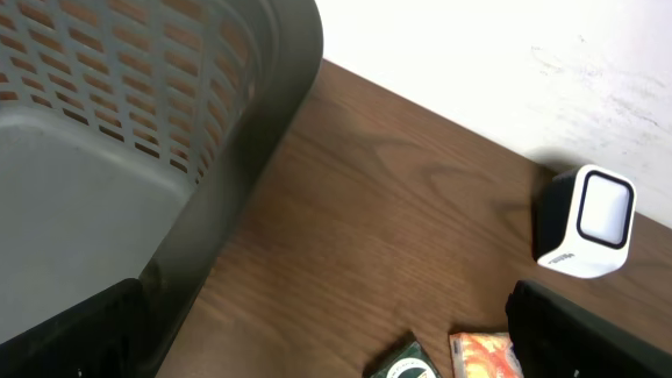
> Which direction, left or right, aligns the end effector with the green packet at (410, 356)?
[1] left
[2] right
2
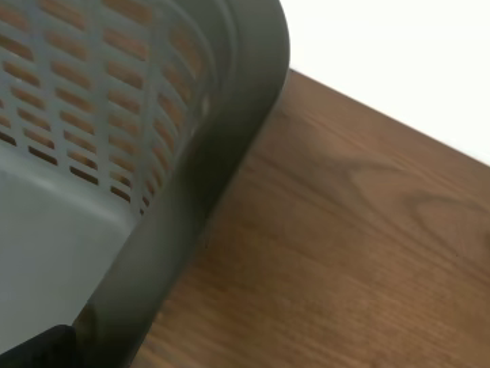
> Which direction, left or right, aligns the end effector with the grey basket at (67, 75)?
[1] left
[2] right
1
